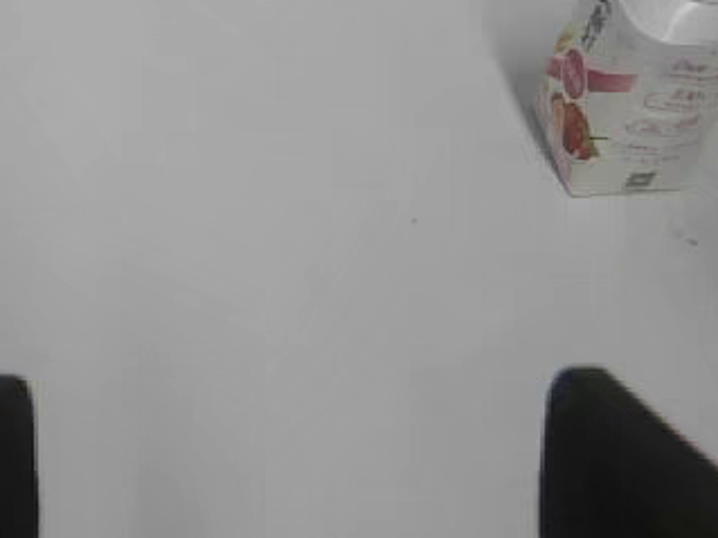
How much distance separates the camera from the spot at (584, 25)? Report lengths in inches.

15.9

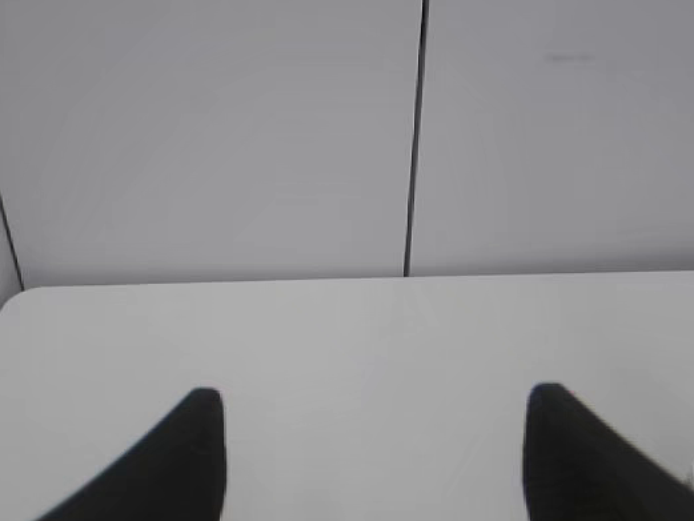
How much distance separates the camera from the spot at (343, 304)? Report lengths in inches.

25.0

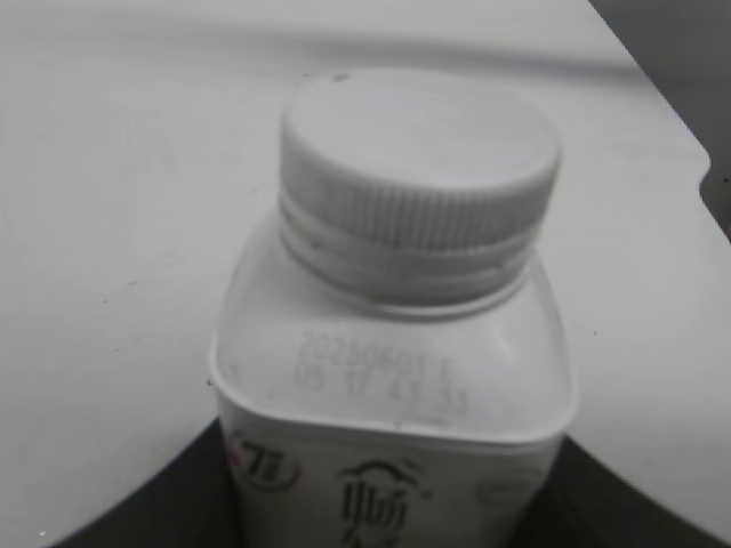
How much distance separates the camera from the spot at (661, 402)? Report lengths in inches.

7.4

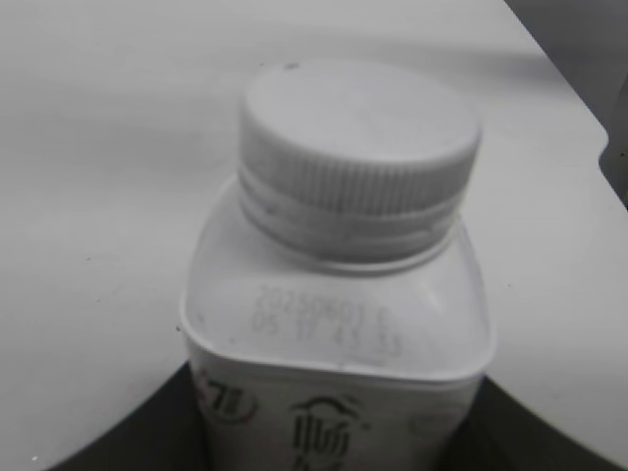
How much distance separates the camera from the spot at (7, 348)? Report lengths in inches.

5.8

